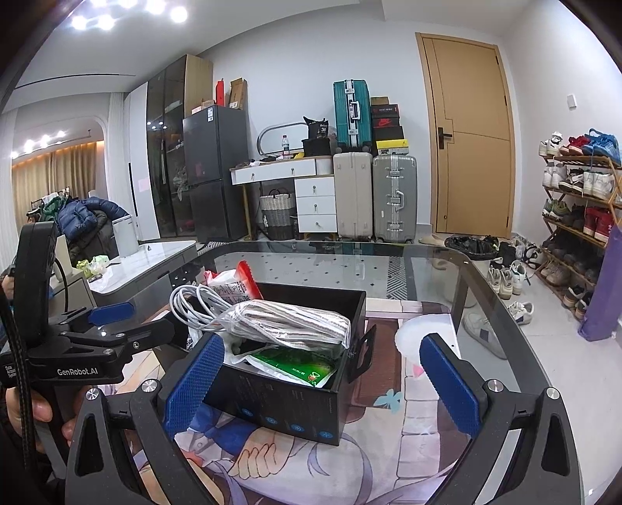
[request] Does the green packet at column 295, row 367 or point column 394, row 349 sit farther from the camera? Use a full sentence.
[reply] Of the pair the green packet at column 295, row 367 and point column 394, row 349, the one farther out is point column 394, row 349.
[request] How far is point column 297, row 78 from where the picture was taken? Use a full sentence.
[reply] Point column 297, row 78 is at a depth of 187.3cm.
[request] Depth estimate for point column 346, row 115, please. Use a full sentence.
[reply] The distance from the camera to point column 346, row 115 is 160.0cm.
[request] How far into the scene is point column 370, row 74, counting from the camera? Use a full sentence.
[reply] The picture puts point column 370, row 74 at a depth of 170.3cm.
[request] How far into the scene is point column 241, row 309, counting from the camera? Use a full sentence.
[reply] The camera depth at point column 241, row 309 is 16.0cm.
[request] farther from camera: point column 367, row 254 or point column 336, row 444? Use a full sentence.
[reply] Between point column 336, row 444 and point column 367, row 254, the one that lies farther from the camera is point column 367, row 254.
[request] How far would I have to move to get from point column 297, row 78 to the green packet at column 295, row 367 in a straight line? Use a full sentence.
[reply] Going straight from point column 297, row 78 to the green packet at column 295, row 367 covers 267.3cm.
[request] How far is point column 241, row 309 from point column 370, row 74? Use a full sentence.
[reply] Going straight from point column 241, row 309 to point column 370, row 74 covers 250.4cm.
